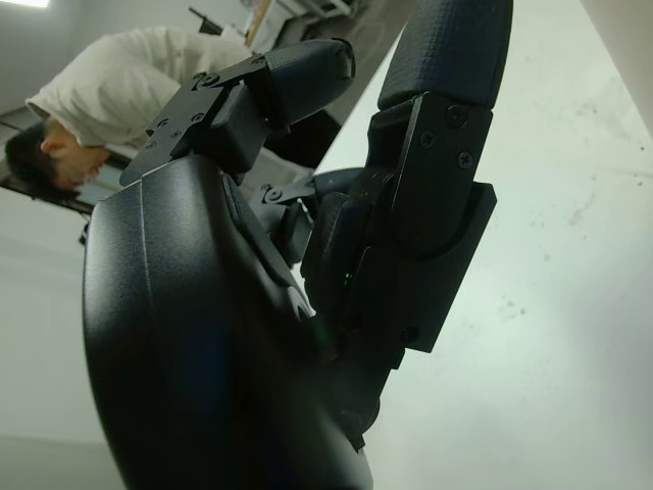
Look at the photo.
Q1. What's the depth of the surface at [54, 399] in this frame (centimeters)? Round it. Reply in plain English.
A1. The surface at [54, 399] lies at roughly 111 centimeters from the camera.

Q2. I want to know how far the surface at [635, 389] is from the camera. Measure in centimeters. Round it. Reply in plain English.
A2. The range from the camera to the surface at [635, 389] is 13 centimeters.

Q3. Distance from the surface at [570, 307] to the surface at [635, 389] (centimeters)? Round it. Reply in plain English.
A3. The vector from the surface at [635, 389] to the surface at [570, 307] has a length of 5 centimeters.

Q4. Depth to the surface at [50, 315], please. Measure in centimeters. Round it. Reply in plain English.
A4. The surface at [50, 315] has a depth from the camera of 136 centimeters.

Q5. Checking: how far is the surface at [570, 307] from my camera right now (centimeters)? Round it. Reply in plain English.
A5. The surface at [570, 307] sits 17 centimeters from the camera.

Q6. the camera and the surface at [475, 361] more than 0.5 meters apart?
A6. no

